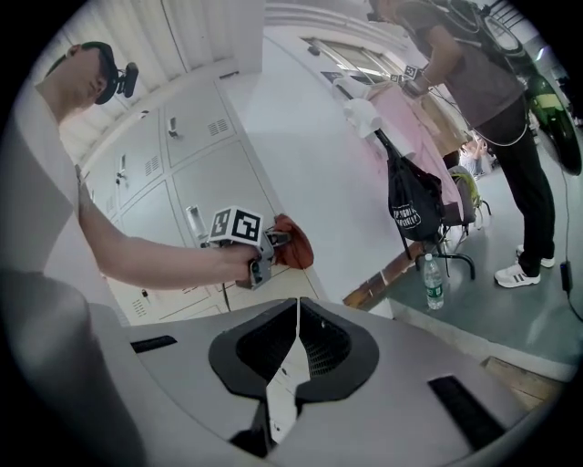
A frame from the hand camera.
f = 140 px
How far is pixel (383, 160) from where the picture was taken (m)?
Around 0.827 metres.
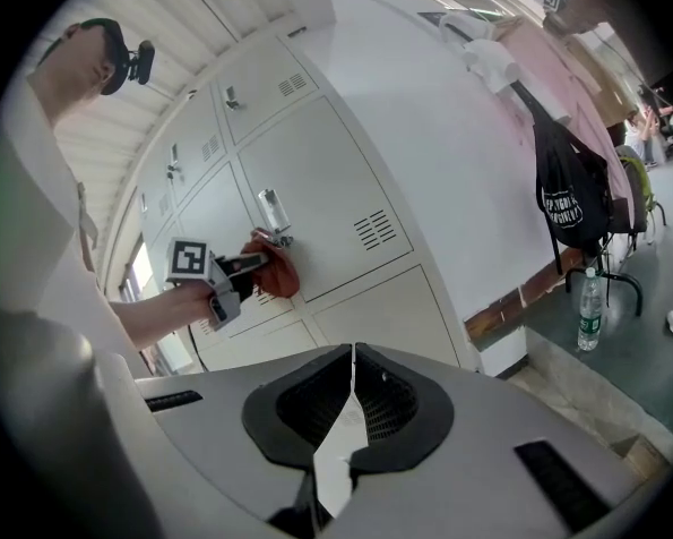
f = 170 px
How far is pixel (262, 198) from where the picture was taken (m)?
Around 0.364 metres.
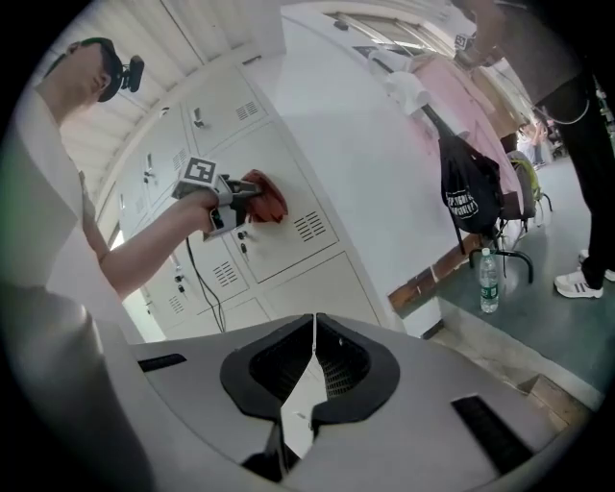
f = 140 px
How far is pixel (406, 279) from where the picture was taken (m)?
Around 0.821 metres.
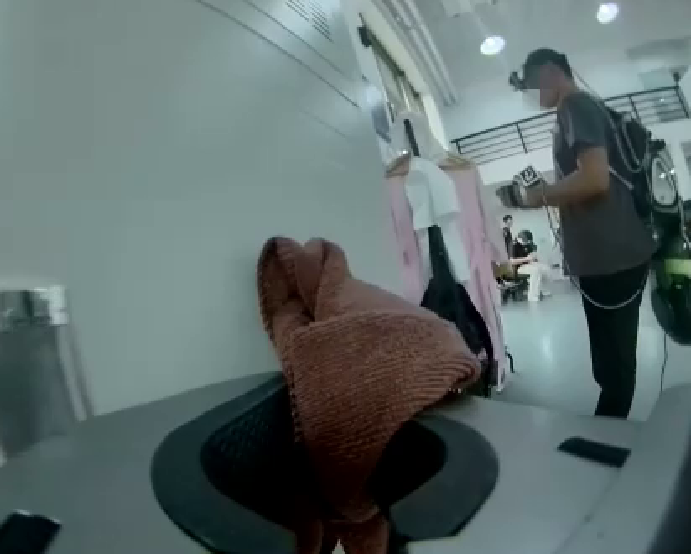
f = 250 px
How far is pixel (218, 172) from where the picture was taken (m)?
Around 0.090 metres.
